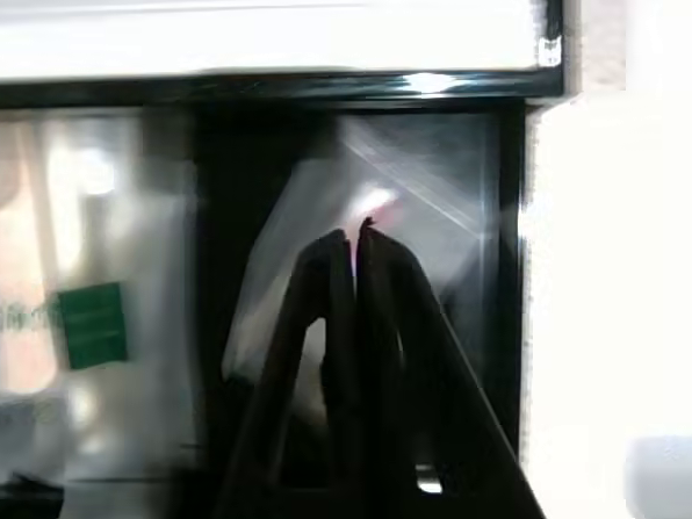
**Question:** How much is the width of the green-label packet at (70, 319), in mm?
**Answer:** Something like 23 millimetres.

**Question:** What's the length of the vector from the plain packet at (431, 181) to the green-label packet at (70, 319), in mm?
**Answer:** They're about 133 millimetres apart.

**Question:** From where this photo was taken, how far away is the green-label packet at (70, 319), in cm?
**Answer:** Approximately 26.4 centimetres.

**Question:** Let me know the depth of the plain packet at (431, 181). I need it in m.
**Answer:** The camera is 0.248 metres from the plain packet at (431, 181).

